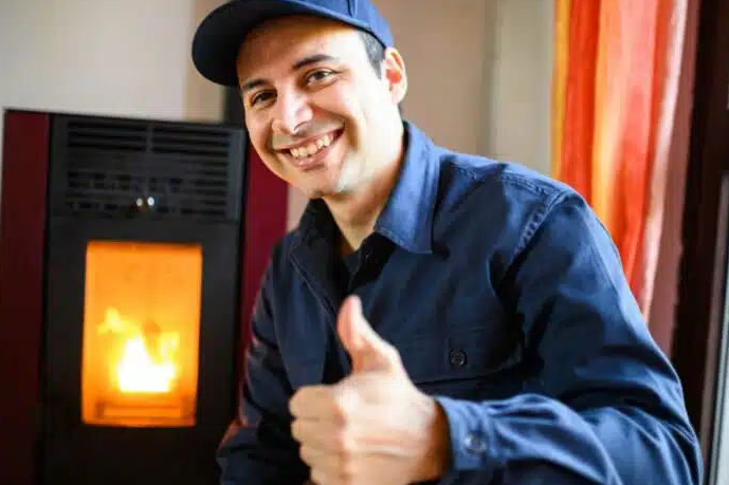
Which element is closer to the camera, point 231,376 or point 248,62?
point 248,62

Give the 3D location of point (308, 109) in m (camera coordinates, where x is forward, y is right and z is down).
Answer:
(0.80, -0.07, -0.17)

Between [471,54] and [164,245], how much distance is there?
1.02 metres

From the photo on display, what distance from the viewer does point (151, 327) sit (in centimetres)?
130

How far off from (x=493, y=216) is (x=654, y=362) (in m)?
0.24

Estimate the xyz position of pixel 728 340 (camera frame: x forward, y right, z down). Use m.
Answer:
(1.13, 0.64, 0.17)

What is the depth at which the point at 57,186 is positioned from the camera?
121cm

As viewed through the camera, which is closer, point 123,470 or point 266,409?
point 266,409

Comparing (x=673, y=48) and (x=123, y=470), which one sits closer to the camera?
(x=673, y=48)

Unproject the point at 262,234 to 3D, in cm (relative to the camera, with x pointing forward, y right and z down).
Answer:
(128, -21, -2)

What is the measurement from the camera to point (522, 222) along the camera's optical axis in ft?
2.40

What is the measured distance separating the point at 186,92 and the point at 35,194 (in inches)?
22.9

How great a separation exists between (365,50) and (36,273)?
32.0 inches

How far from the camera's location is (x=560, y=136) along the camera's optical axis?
128cm

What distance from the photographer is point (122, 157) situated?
4.01ft

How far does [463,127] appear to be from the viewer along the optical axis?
1.78 m

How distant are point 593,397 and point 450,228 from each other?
10.3 inches

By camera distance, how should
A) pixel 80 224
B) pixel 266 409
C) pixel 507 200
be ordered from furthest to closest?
pixel 80 224 > pixel 266 409 > pixel 507 200

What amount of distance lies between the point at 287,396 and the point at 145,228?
0.48m

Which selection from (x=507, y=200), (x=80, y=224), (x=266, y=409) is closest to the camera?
(x=507, y=200)

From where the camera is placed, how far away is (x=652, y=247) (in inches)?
40.8

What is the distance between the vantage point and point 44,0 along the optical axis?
1592mm

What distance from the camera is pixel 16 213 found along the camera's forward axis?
3.93ft
